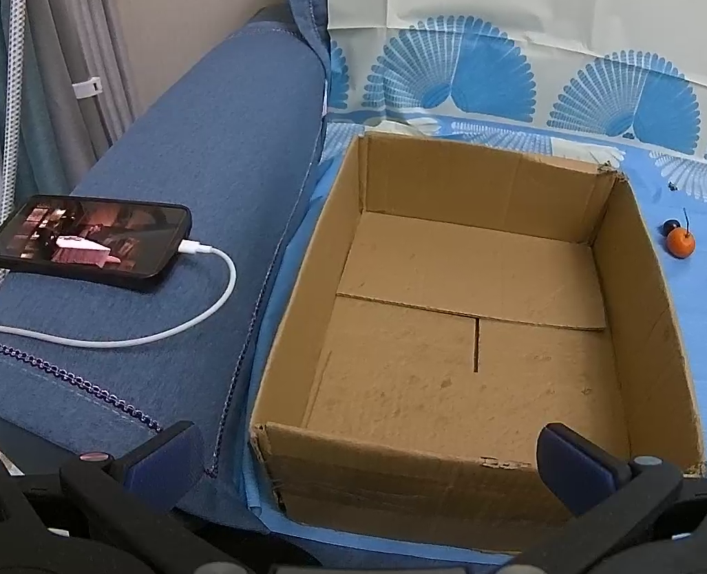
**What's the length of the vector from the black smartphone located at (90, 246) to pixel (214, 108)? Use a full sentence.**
The actual distance between the black smartphone located at (90, 246) and pixel (214, 108) is close to 0.252 meters.

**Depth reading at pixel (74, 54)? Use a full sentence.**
The z-distance from the camera to pixel (74, 54) is 0.703 meters.

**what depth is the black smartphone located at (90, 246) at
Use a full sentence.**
The camera is separated from the black smartphone located at (90, 246) by 0.329 meters.

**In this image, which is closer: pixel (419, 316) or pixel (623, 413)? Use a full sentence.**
Of the two, pixel (419, 316) and pixel (623, 413), the one nearest the camera is pixel (623, 413).

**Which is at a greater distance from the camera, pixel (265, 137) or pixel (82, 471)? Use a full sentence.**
Looking at pixel (265, 137) and pixel (82, 471), the one further back is pixel (265, 137).

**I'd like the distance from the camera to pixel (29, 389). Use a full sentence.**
The z-distance from the camera to pixel (29, 389) is 0.259 meters.

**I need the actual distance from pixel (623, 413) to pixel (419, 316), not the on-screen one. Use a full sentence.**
Taking depth into account, pixel (623, 413) and pixel (419, 316) are 0.207 meters apart.

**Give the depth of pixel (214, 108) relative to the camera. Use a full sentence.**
Looking through the camera, pixel (214, 108) is about 0.517 meters away.

